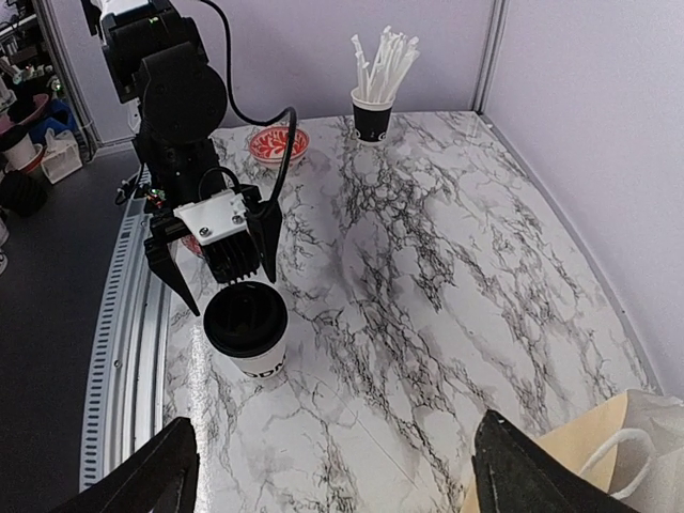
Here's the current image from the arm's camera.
- The cup at pixel x=248, y=332 and point x=174, y=48: which is further from the camera?
- the cup at pixel x=248, y=332
- Point x=286, y=92 and point x=570, y=107: which is further from the camera?
- point x=286, y=92
- Point x=185, y=152 and point x=452, y=228: which is further from the camera?
- point x=452, y=228
- Point x=177, y=304 and point x=354, y=428: which is further from the camera?
- point x=177, y=304
- How far is the cup at pixel x=248, y=332 to point x=452, y=228? Roughly is fine.
- 16 in
- How long would a straight line from point x=286, y=92 to point x=354, y=428 be? Roughly is fine.
- 29 in
- From point x=174, y=48, how far is point x=177, y=304? Roughly is fine.
- 15 in
